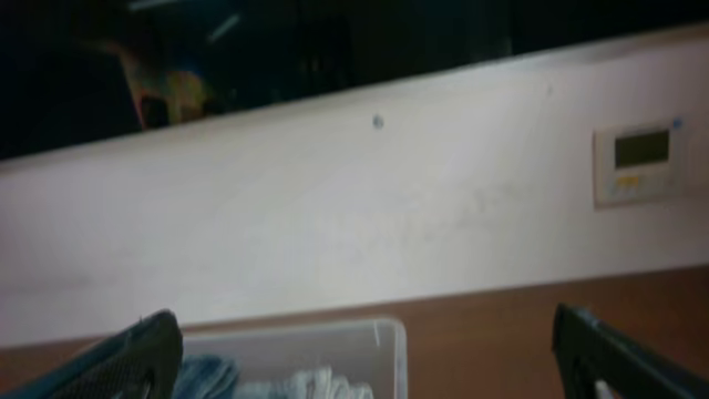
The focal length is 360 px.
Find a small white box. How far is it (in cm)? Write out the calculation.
Pixel: (636, 163)
Opposite edges: (593, 169), (684, 155)
Apparent size = √((684 - 593)² + (169 - 155)²) = 92 px
Physical size ≈ 13.6 cm
Distance from the camera = focal length · physical size / apparent size = 360 · 13.6 / 92 = 53.2 cm
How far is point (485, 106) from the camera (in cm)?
57.5
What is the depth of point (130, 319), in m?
0.751
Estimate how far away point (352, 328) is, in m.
0.400
